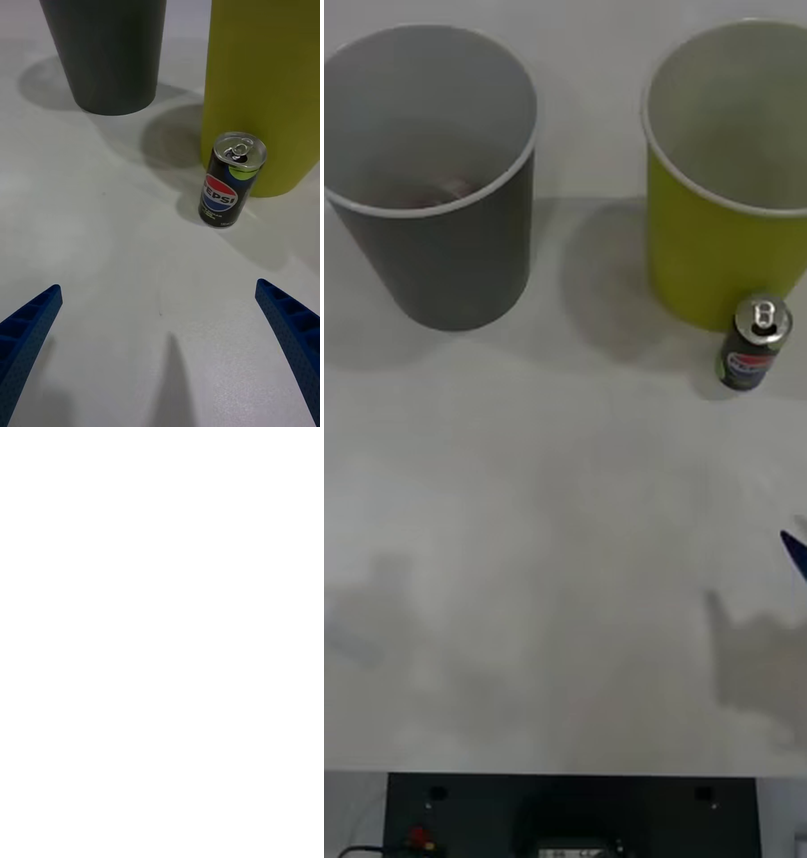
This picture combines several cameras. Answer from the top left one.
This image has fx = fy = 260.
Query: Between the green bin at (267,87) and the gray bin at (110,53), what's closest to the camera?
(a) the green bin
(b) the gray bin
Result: a
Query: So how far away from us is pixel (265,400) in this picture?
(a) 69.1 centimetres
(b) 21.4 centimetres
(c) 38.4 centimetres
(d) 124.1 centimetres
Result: b
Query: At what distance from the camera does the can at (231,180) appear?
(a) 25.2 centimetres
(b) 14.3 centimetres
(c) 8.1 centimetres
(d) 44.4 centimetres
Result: a
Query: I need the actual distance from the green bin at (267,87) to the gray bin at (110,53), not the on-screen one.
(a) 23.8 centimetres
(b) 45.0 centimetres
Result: a
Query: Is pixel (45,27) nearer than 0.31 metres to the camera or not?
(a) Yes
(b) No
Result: b
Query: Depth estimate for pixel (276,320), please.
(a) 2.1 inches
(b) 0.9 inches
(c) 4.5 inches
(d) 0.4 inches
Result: c
